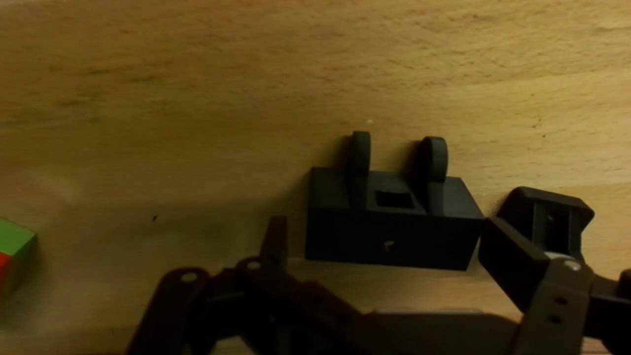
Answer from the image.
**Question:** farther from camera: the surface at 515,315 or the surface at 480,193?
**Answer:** The surface at 515,315, by depth.

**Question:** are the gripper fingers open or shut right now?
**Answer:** The gripper fingers are open.

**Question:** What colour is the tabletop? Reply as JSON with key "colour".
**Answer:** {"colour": "light brown"}

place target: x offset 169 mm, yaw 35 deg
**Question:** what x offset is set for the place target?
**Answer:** 169 mm

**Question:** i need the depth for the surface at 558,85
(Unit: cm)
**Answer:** Maybe 15.8 cm.

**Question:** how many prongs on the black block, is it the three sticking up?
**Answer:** No, it has two prongs sticking up, not three.

